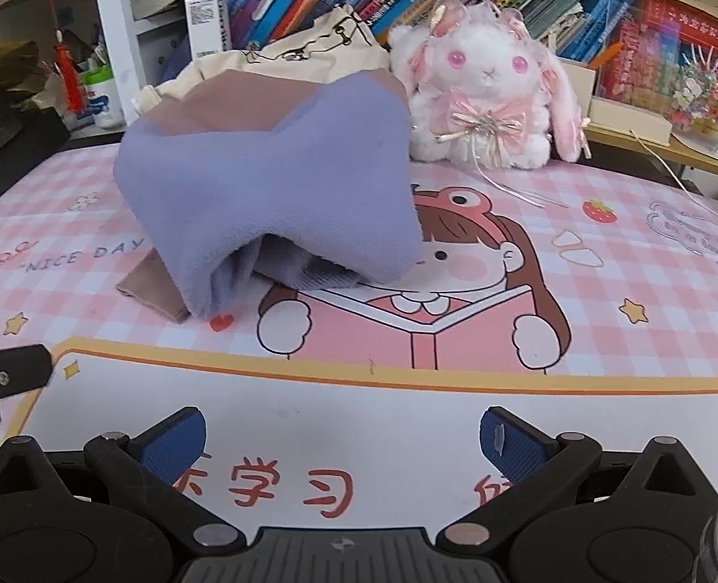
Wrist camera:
[INFO] measured depth of the cream garment located at column 297, row 53: 46 cm
[INFO] the white plush rabbit located at column 486, row 94 ↔ the pink checked table mat located at column 641, row 270 distance: 21 cm
[INFO] spatial distance the spot at pixel column 594, row 204 to the cream garment located at column 297, row 53: 38 cm
